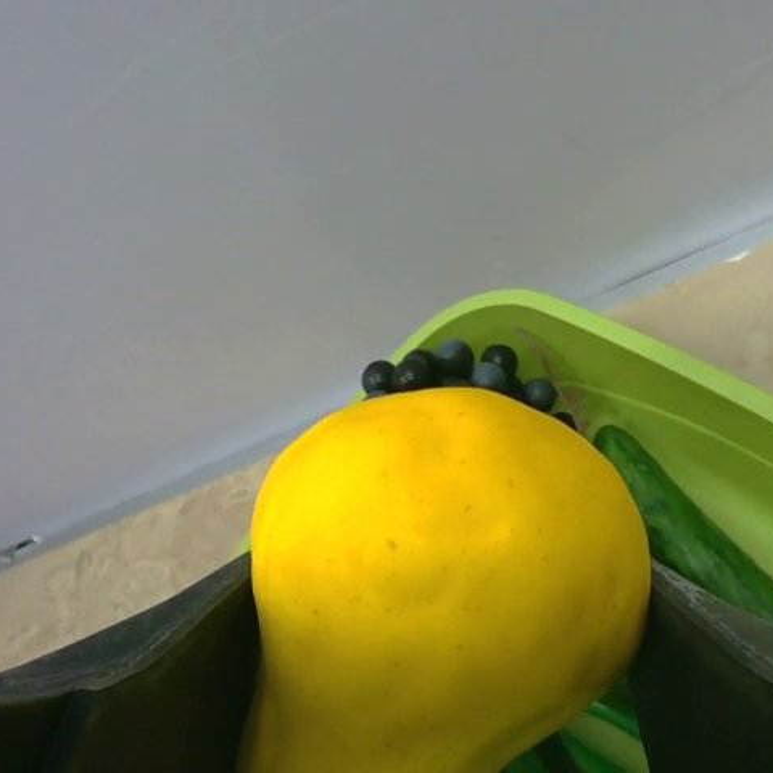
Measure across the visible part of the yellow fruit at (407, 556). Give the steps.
True size ≈ 6.4 cm
Endpoints: (252, 556), (649, 556)
Size in pixels = 649 − 252 = 397 px
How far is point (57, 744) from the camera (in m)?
0.064
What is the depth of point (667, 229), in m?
0.381
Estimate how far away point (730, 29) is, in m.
0.291
